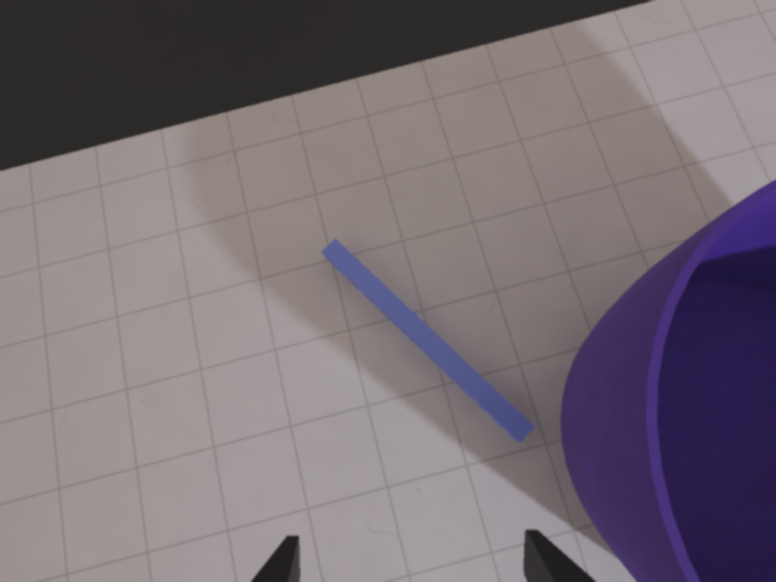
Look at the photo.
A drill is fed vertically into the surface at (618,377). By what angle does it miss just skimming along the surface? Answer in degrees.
2
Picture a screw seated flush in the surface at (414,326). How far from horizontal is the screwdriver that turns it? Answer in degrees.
89
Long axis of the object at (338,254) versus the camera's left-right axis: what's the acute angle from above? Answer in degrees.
45
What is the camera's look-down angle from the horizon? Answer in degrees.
76
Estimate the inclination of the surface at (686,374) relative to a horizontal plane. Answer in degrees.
0
